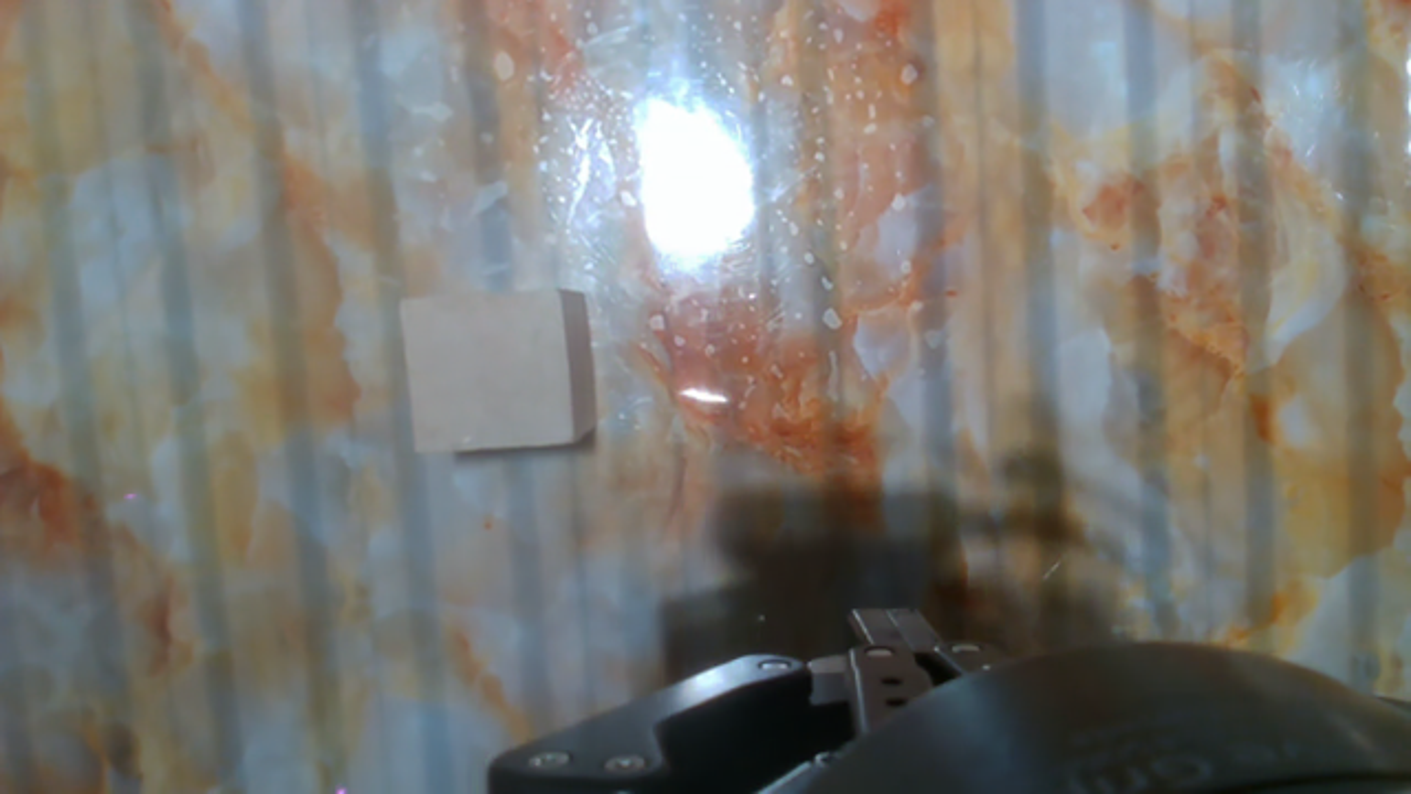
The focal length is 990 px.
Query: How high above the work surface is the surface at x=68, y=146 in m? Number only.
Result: 0.000
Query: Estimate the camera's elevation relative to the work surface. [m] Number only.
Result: 0.424
